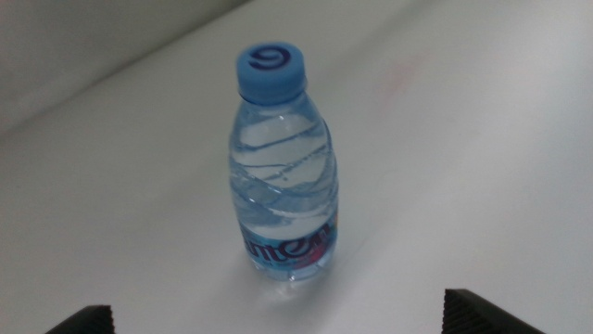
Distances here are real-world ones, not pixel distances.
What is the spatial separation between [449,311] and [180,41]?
438 millimetres

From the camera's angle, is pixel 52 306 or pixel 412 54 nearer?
pixel 52 306

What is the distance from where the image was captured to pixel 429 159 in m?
0.325

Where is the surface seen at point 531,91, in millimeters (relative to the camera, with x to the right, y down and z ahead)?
(200, -68, 366)

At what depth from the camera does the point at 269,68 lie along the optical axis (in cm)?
18.7

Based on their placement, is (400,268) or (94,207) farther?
(94,207)

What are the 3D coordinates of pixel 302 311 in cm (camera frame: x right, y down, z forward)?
(0.1, 8.8, 26.2)

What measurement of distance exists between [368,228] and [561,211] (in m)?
0.133

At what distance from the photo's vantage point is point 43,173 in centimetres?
36.4

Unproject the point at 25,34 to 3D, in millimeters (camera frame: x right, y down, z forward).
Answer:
(-232, -114, 353)

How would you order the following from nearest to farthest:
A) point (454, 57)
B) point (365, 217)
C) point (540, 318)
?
point (540, 318), point (365, 217), point (454, 57)

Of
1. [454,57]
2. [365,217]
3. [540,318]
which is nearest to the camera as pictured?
[540,318]

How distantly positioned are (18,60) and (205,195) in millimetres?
203

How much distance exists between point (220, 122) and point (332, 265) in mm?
172

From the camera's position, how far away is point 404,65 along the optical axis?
39.7 centimetres

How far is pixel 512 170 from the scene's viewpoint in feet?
1.060

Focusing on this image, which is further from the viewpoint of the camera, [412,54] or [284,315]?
[412,54]

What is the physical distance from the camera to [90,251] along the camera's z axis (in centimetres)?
30.7

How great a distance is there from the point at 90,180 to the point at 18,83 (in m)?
0.111

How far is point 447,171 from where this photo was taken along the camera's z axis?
316 mm

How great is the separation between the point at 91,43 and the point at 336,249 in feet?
1.007

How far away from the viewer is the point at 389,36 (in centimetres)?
42.6

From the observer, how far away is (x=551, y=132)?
0.337 metres
